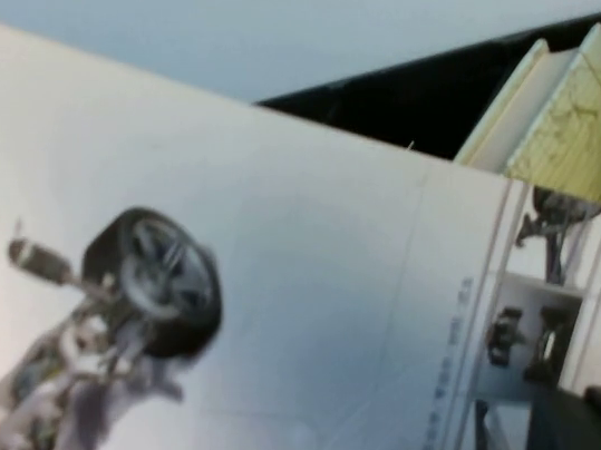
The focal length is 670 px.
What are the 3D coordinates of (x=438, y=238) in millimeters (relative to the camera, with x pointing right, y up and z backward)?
(23, -2, -114)

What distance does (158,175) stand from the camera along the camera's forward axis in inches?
3.95

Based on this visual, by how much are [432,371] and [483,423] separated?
15mm

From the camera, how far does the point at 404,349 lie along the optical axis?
0.113 metres

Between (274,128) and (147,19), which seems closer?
(274,128)

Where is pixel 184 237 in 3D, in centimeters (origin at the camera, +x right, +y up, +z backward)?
(-1.7, -0.2, -10.2)

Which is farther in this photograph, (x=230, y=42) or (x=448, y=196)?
(x=230, y=42)

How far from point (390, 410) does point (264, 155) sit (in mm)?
48

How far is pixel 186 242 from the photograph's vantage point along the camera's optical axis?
10.2cm

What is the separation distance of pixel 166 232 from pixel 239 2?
8.63 inches

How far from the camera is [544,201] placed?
4.68 inches

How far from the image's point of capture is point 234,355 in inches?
4.14

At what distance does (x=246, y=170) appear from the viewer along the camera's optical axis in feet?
0.341

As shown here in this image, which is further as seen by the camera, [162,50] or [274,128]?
[162,50]

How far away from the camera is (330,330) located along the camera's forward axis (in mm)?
109

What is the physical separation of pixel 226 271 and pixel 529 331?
5.6cm

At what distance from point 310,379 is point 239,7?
226mm

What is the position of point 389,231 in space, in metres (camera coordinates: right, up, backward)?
(0.015, -0.001, -0.111)

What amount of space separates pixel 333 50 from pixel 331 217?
7.51 inches

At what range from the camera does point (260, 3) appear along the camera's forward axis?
293 mm

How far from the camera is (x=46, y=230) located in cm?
9.6
